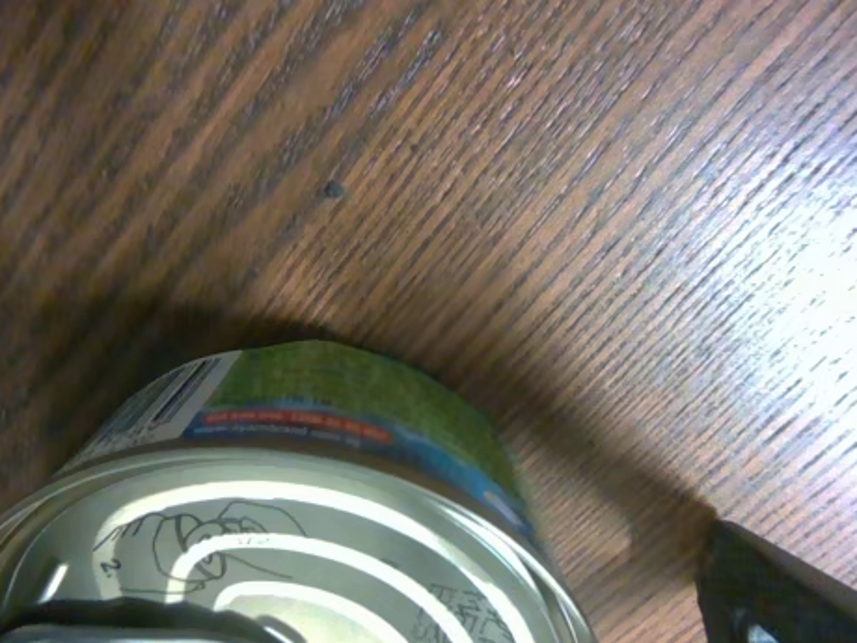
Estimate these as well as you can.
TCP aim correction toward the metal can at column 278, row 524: 1 cm left, 3 cm up
